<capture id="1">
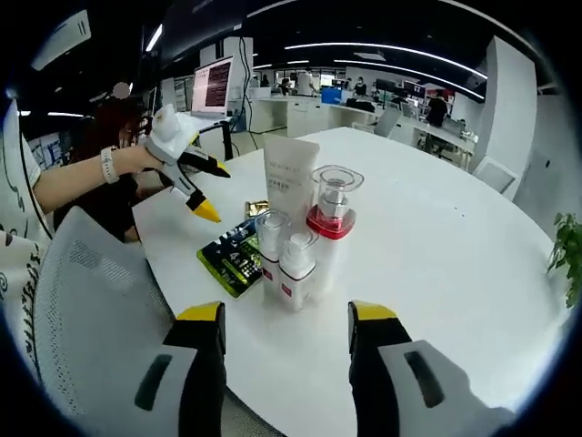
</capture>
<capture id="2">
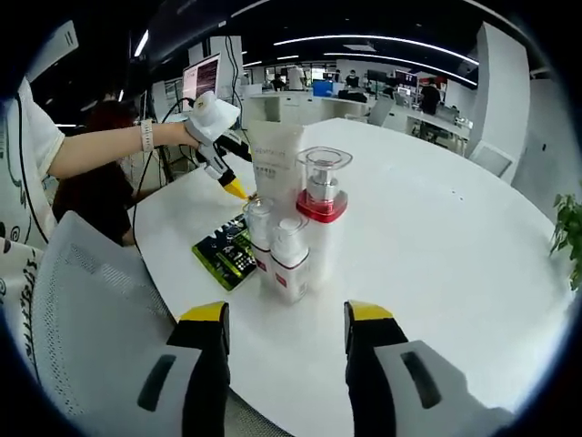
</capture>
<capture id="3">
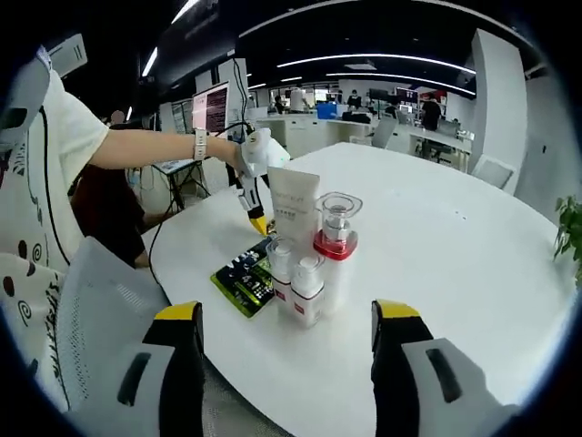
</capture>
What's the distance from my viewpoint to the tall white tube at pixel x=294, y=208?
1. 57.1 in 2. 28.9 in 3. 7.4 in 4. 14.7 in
3
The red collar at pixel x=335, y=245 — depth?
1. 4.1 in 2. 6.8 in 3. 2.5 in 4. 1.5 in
2
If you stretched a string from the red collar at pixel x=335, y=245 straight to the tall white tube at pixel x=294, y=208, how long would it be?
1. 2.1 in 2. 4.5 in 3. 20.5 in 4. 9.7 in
1
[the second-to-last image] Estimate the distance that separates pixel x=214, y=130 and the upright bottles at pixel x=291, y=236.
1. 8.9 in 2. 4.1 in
1
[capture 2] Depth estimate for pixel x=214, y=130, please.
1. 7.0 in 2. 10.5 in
2
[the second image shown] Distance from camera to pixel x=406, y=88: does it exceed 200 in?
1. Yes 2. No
2
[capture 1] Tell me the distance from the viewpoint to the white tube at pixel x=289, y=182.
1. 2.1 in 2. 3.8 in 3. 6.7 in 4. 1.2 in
3
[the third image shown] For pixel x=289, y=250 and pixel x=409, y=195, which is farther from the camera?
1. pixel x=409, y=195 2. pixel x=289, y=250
1
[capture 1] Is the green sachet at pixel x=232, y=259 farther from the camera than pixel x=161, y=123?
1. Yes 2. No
1
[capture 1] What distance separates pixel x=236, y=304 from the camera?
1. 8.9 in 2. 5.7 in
1
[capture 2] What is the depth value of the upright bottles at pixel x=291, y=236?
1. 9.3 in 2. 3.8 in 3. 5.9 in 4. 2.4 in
3
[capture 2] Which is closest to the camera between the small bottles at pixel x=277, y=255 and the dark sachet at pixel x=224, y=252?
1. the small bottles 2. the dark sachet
1
